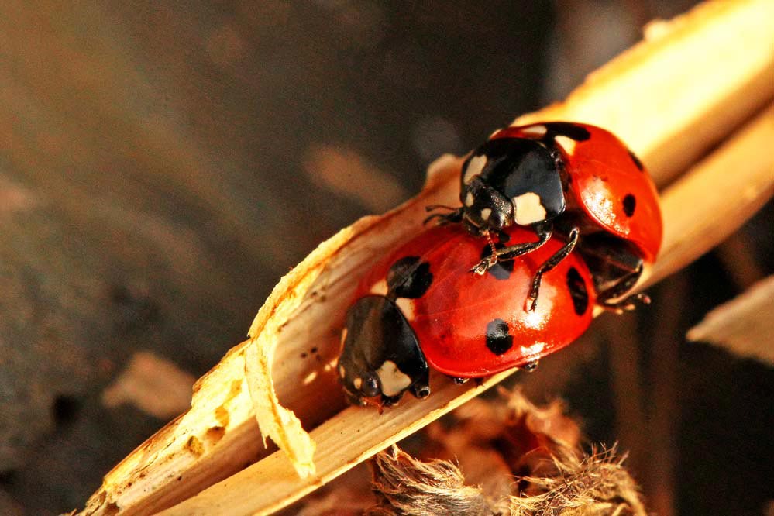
A straight line from the upper ladybug located at (x=564, y=201) to the mating ladybug pair located at (x=505, y=264) would be 0.1 inches long.
A straight line from the point at (x=353, y=65) to the point at (x=467, y=420) would be 0.5 inches long.
In this image, the depth of the mating ladybug pair located at (x=505, y=264) is roughly 1.1 inches.
The estimated depth of the bristly brown husk located at (x=547, y=490) from the camera is 1.1 inches.
